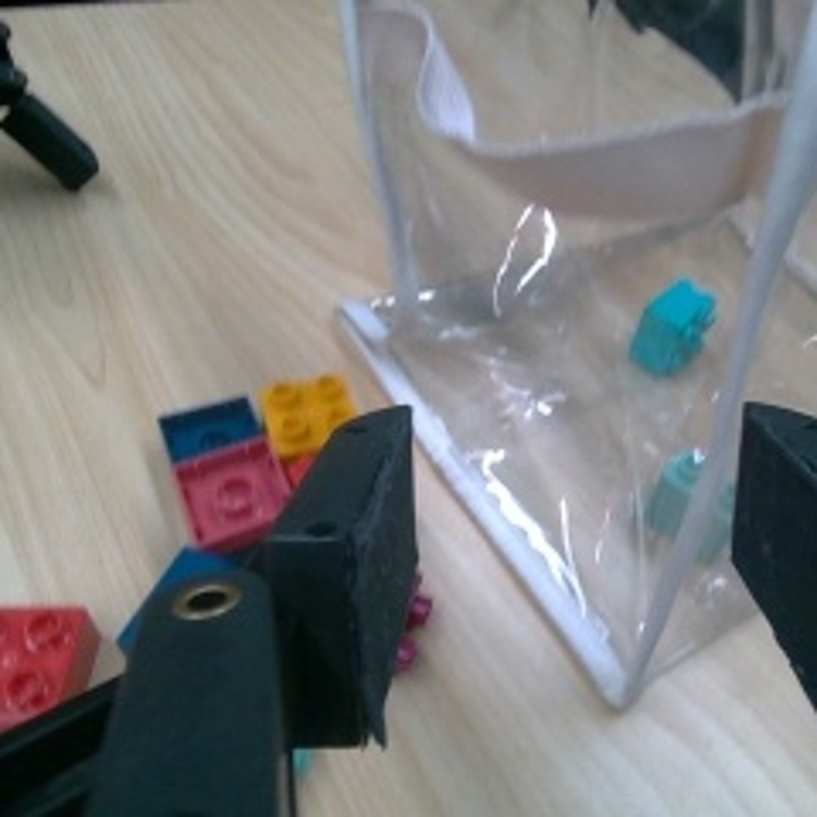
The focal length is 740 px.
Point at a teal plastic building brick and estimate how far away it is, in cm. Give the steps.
Position in the image: (679, 314)
Opposite edges: (651, 372), (694, 287)
Size in the image = √((694 − 651)² + (372 − 287)²) = 95 px
Physical size ≈ 4.2 cm
Depth = focal length × physical size / size in the image = 740 × 4.2 / 95 = 32.7 cm
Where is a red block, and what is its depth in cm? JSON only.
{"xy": [18, 655], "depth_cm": 19.6}
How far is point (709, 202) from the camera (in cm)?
17.2
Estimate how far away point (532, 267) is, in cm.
36.4
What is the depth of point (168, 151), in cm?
38.1
